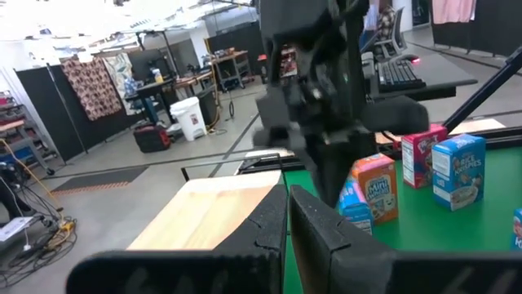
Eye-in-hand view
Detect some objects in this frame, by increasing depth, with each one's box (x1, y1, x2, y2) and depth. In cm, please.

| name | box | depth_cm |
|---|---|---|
| wooden board | [127, 171, 281, 251] | 41.3 |
| blue cereal box | [432, 134, 485, 211] | 44.5 |
| wooden board | [376, 118, 506, 144] | 73.0 |
| black keyboard | [377, 60, 426, 92] | 107.4 |
| black floor mat | [52, 167, 148, 195] | 357.8 |
| wooden workbench | [0, 119, 55, 175] | 406.3 |
| white bucket | [170, 97, 206, 141] | 419.7 |
| wooden board | [175, 72, 212, 89] | 465.1 |
| wooden workbench | [162, 72, 212, 97] | 467.1 |
| patterned brown cloth | [62, 57, 122, 121] | 517.4 |

